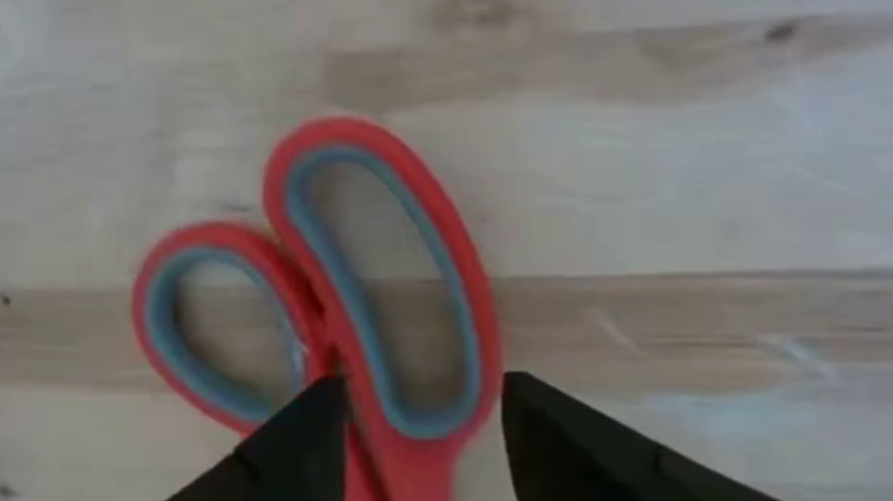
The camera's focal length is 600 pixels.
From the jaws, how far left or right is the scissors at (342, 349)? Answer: 1.5 centimeters to the left, approximately.
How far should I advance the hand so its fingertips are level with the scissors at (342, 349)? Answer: 1.9 centimeters more.
